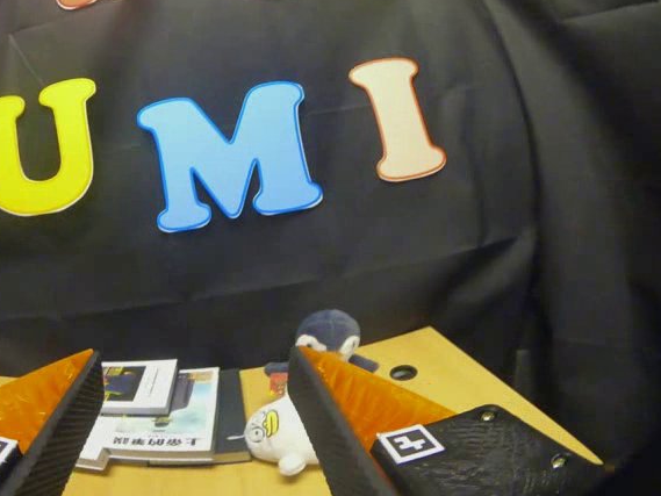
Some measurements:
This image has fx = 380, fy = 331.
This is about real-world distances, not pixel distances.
I want to know how far the spot at (x=59, y=248) is from the spot at (x=224, y=15). Roughly is fine. Use a full sentence.
Answer:
The estimated distance from the spot at (x=224, y=15) to the spot at (x=59, y=248) is 70 centimeters.
how far is it the spot at (x=178, y=120) to the spot at (x=238, y=228)
Roughly is fine. Use a full sentence.
Answer:
The spot at (x=178, y=120) and the spot at (x=238, y=228) are 29 centimeters apart.
How far away from the viewer does the spot at (x=59, y=248) sit? Roughly is fine. Use a full sentence.
Answer:
From where the picture was taken, the spot at (x=59, y=248) is about 66 centimeters away.
